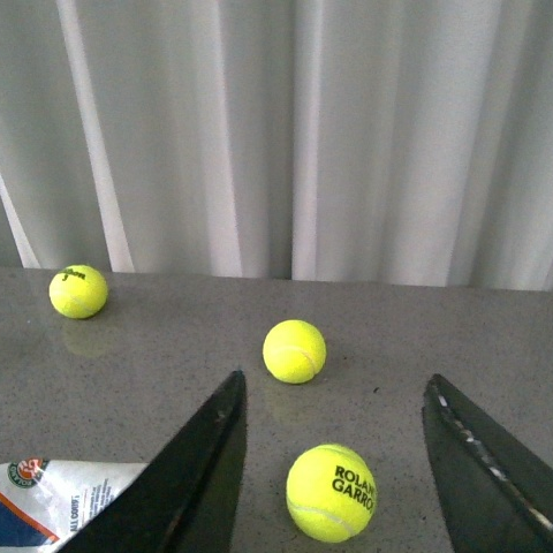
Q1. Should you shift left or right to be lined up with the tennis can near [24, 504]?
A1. left

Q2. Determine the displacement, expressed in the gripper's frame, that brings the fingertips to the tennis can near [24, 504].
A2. 7.3 inches left, 8.3 inches down, 4.4 inches forward

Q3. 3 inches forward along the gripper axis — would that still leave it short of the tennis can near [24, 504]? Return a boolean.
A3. true

